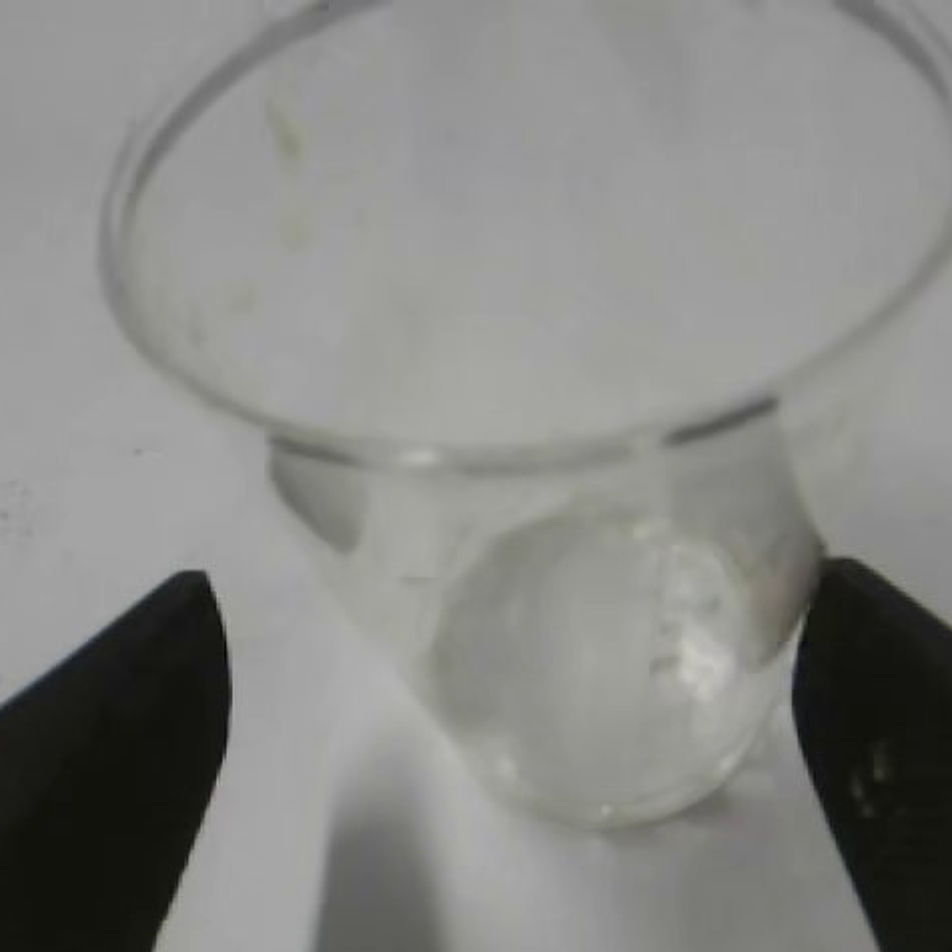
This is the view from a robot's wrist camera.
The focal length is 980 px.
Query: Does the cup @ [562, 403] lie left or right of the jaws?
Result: right
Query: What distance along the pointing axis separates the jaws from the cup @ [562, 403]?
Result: 2.9 inches
